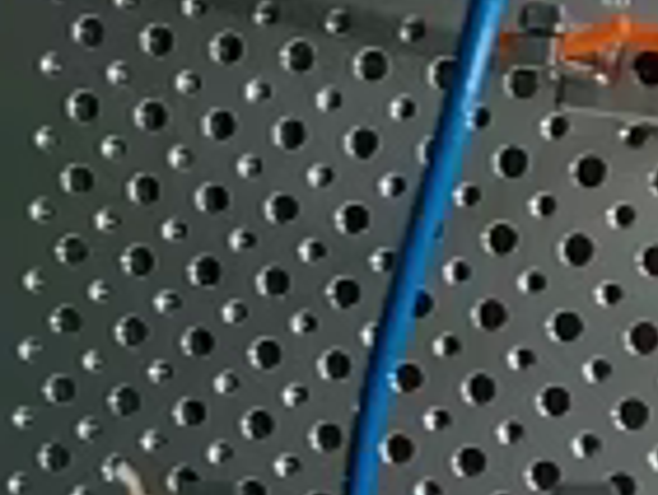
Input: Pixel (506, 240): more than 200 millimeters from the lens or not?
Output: yes
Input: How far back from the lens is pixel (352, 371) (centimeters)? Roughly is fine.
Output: about 38 centimeters
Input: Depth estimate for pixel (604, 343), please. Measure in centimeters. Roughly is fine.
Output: about 36 centimeters
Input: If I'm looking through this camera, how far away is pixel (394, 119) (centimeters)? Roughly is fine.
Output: about 37 centimeters
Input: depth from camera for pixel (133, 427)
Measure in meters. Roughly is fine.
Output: about 0.40 meters
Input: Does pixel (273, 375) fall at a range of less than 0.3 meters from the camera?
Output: no
